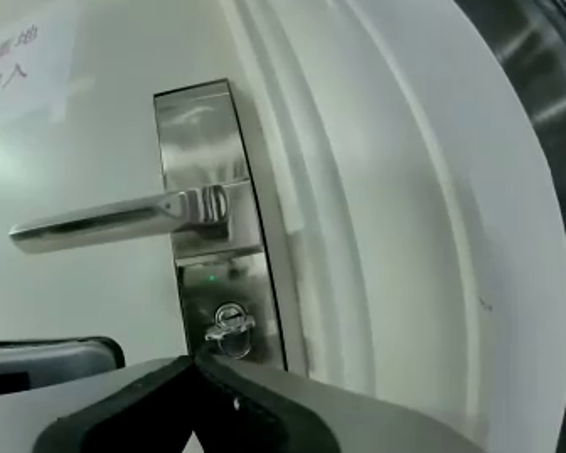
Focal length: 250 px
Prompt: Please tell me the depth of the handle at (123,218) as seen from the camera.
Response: 106 millimeters

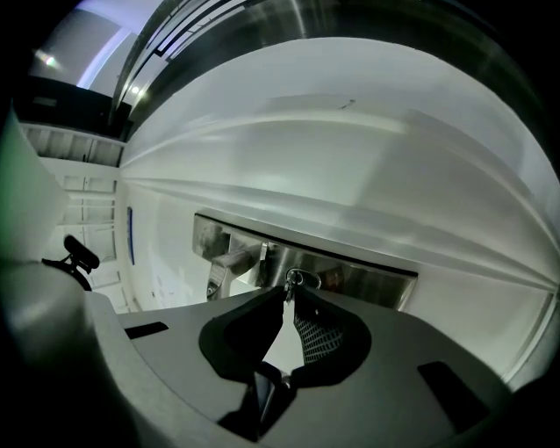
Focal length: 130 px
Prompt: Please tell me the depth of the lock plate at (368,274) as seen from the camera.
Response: 110 millimeters

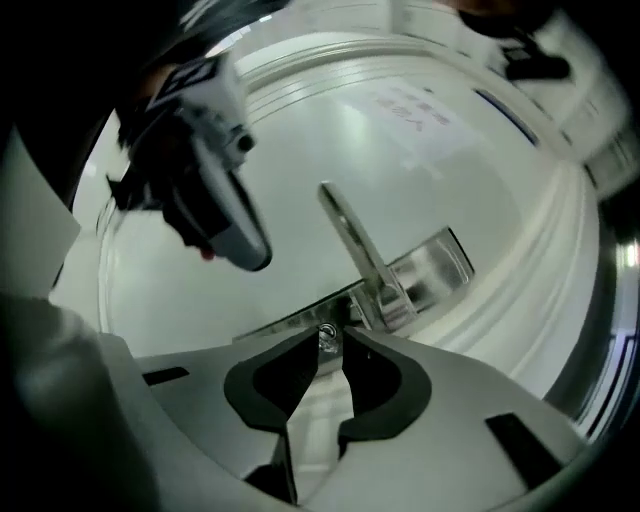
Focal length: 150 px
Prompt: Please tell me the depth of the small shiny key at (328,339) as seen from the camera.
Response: 149 millimeters

